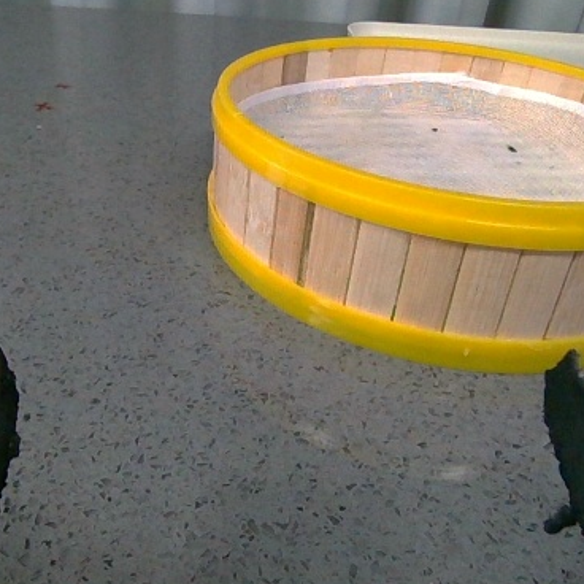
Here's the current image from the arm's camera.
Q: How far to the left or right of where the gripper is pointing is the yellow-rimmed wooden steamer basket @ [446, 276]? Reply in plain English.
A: 6.8 centimeters to the right to line up with the yellow-rimmed wooden steamer basket.
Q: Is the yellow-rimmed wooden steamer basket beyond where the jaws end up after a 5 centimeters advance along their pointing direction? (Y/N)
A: Y
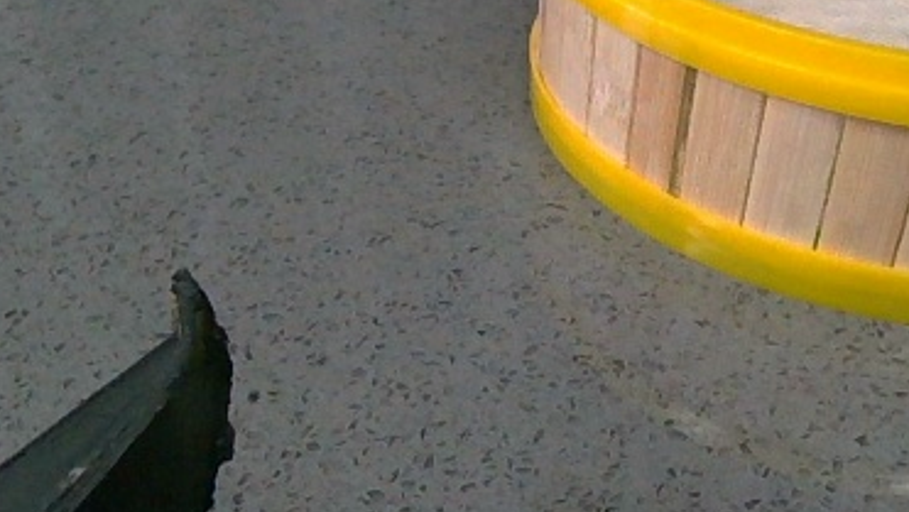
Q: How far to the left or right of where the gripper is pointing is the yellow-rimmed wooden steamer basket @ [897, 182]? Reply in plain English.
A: 6.9 centimeters to the right to line up with the yellow-rimmed wooden steamer basket.
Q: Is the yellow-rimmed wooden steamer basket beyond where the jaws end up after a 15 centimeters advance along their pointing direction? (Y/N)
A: N
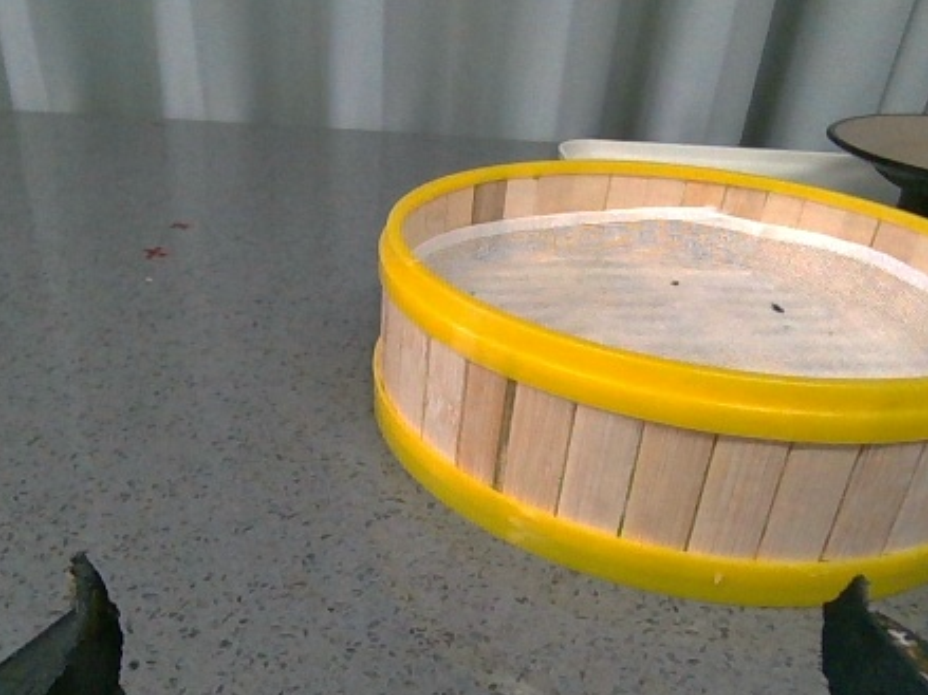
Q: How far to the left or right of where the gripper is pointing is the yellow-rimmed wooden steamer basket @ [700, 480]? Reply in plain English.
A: 7.0 centimeters to the right to line up with the yellow-rimmed wooden steamer basket.
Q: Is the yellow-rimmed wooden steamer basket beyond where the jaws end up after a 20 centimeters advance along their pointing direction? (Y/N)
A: N
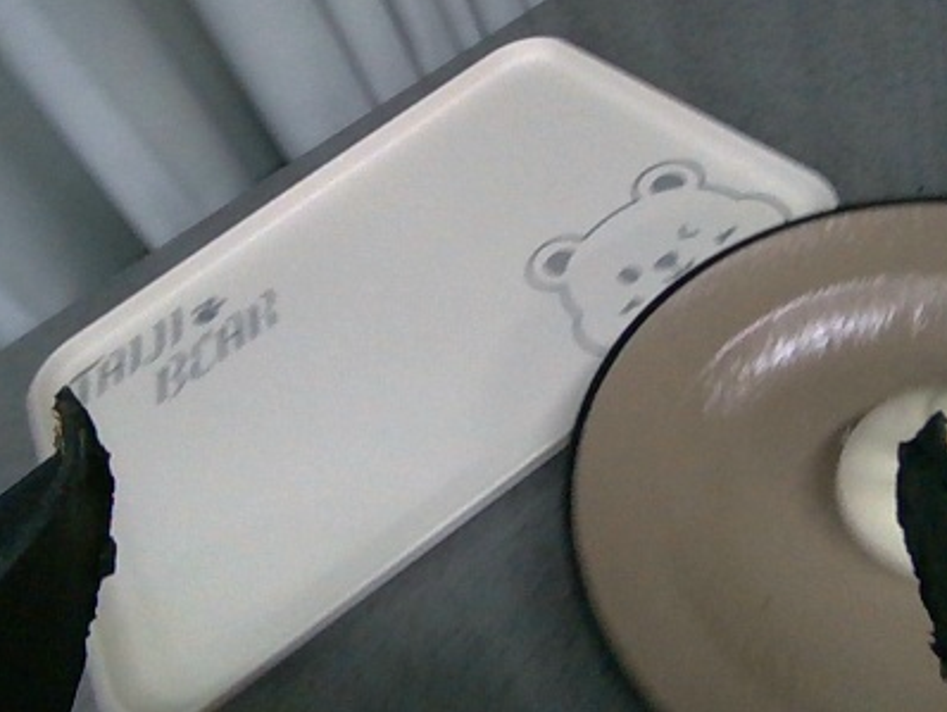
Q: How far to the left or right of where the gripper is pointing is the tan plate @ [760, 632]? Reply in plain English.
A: 9.8 centimeters to the right to line up with the tan plate.
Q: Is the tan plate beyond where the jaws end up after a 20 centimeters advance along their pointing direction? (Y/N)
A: N
